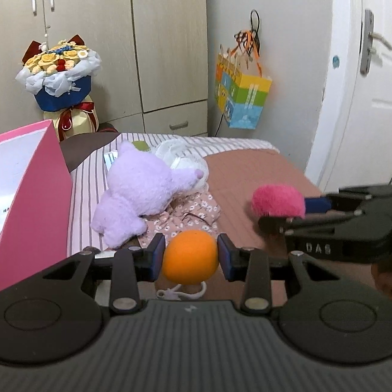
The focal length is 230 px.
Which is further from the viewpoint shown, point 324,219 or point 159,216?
point 159,216

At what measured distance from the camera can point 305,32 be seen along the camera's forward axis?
0.442 meters

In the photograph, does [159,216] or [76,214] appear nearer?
[159,216]

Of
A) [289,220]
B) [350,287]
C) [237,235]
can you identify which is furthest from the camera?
[237,235]

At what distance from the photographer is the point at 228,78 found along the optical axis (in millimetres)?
700

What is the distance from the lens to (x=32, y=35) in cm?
50.2

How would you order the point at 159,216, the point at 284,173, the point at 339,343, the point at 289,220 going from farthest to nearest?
1. the point at 284,173
2. the point at 159,216
3. the point at 289,220
4. the point at 339,343

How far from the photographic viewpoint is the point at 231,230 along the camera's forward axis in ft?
0.833

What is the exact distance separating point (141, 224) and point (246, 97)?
0.593 metres

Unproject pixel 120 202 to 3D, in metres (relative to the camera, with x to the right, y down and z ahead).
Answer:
(-0.074, 0.007, 0.213)

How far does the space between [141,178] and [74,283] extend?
0.490 feet

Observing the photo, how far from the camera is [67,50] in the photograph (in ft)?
1.614

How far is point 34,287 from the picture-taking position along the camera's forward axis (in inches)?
2.31

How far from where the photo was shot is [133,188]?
0.683 ft

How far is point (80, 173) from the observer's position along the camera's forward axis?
332mm

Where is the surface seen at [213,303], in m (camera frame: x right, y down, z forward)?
(0.005, 0.033, 0.063)

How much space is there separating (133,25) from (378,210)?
3.183 feet

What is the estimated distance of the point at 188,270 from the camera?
130mm

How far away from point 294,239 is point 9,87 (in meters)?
1.004

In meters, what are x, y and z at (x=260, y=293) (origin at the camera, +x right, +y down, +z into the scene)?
(0.022, 0.033, 0.070)

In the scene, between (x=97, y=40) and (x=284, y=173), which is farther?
(x=97, y=40)

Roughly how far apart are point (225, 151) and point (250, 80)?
0.364 m

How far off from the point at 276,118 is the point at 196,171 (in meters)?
0.595
